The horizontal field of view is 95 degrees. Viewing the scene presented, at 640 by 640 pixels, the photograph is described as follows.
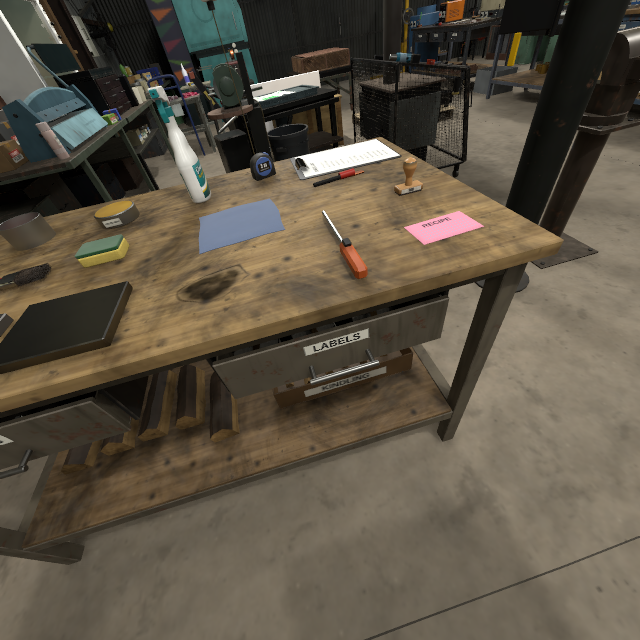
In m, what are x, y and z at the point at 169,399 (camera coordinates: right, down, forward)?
(-0.578, 0.305, 1.124)

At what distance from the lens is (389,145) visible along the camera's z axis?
982 mm

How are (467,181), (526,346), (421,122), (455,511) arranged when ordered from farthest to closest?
(467,181) > (421,122) > (526,346) > (455,511)

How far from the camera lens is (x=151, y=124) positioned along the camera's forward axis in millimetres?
4849

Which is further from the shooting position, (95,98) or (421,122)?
(95,98)

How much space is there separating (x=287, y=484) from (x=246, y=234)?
0.928 m

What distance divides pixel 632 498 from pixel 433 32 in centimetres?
728.5

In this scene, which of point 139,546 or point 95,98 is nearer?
point 139,546

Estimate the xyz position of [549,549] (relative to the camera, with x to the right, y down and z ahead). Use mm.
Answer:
(689, 689, 879)

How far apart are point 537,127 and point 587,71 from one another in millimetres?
192

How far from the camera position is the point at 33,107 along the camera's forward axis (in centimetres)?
193.9

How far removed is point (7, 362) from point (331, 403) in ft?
2.673

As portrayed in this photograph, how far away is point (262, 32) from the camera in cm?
696.7

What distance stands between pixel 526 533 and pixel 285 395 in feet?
2.843

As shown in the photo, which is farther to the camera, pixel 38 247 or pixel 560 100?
pixel 560 100

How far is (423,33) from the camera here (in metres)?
5.786

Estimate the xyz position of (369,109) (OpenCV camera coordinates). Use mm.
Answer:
(459, -1953, 2716)

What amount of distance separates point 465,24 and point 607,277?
207.19 inches

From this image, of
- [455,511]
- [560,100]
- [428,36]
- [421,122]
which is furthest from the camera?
[428,36]

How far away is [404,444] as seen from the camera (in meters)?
1.149

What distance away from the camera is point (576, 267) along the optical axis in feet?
5.583

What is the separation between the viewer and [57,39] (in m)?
3.122

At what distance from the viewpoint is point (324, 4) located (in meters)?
7.017
